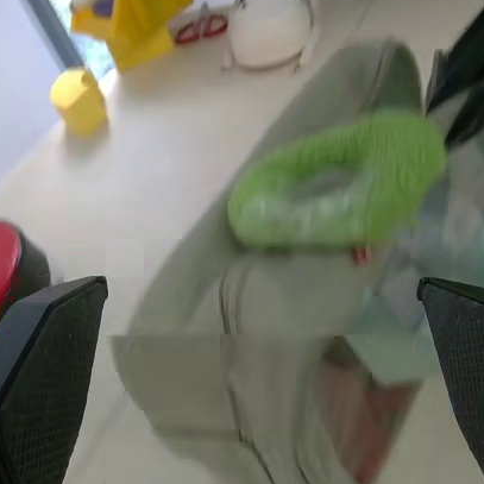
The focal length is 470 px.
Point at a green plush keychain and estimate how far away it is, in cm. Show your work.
Pixel: (343, 198)
Opposite edges: (232, 228), (446, 153)
Size in the image = √((446 − 232)² + (228 − 153)²) = 227 px
Physical size ≈ 7.5 cm
Distance = focal length × physical size / size in the image = 470 × 7.5 / 227 = 15.5 cm
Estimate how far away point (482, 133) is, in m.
0.198
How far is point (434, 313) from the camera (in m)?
0.096
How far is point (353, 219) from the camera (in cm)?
14.9
